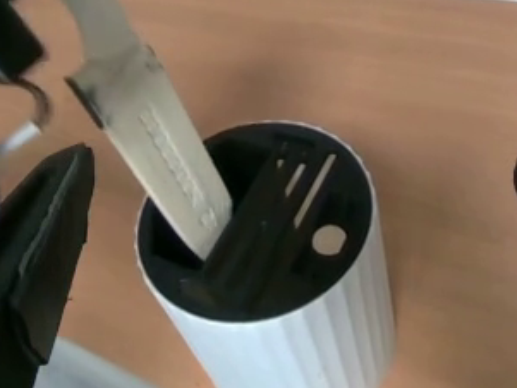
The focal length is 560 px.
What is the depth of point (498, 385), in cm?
43.8
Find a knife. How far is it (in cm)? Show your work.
Location: (150, 136)
Edge pixels: (93, 120), (168, 77)
Size in pixels = sqrt((168 - 93)**2 + (120 - 77)**2) = 86 px
Real size ~ 4.5 cm
Depth = focal length * real size / size in pixels = 560 * 4.5 / 86 = 29.3 cm
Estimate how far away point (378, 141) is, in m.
0.627
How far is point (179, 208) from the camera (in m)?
0.323
